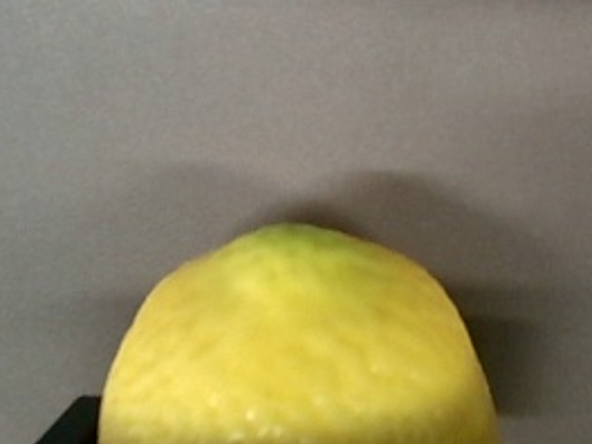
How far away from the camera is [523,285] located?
16.7 cm

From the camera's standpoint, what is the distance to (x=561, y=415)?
0.580 ft

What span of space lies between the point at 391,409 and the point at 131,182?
0.235 feet

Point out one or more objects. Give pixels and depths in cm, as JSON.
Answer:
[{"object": "lemon", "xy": [299, 442], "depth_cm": 12.2}]

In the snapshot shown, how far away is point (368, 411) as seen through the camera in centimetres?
12.3

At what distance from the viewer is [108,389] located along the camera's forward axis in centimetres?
14.1

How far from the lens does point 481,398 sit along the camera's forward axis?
0.138 m

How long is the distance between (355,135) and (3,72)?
0.212 feet

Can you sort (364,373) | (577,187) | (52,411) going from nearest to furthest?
1. (364,373)
2. (577,187)
3. (52,411)

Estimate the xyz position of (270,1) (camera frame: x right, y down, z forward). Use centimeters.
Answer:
(-0.4, -3.9, 15.3)

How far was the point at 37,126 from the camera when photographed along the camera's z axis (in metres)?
0.168

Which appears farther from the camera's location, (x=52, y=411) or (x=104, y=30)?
(x=52, y=411)

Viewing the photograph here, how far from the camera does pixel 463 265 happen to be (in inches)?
6.58

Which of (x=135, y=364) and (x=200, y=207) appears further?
(x=200, y=207)

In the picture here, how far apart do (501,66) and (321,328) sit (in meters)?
0.059

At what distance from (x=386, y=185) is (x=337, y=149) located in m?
0.011

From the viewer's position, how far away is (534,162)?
15.7 cm

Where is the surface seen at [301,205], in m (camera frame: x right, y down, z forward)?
(0.001, -0.003, 0.167)
